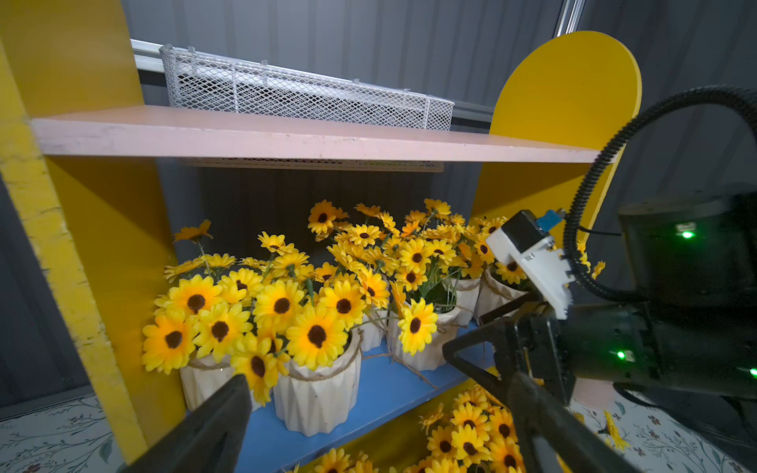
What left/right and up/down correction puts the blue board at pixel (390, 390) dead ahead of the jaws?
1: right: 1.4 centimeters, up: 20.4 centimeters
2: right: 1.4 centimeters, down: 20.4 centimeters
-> 2
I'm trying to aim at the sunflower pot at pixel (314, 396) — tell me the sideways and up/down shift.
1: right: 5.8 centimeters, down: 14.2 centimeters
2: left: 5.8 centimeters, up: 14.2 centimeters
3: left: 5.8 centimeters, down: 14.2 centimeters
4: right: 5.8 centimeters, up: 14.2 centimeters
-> 3
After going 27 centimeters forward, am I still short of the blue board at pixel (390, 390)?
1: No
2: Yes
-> 1
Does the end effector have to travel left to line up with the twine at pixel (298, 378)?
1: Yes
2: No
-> 1
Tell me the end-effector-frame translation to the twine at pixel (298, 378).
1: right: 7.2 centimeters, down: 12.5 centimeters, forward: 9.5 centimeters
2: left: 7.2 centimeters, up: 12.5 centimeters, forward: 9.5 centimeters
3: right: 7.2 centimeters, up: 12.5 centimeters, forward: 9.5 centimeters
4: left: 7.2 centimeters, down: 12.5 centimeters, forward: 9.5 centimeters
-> 4
